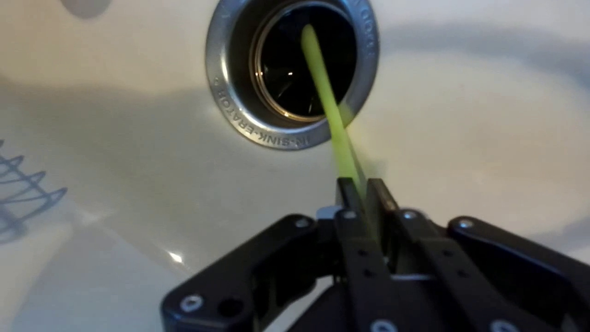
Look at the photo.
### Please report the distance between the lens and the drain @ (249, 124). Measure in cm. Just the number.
22.3

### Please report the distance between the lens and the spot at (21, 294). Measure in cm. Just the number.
19.5

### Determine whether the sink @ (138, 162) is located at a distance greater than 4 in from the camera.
Yep.

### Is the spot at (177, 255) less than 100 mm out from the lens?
Nope.

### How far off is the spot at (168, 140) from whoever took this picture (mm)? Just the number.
244

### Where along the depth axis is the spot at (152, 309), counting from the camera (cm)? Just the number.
21.7

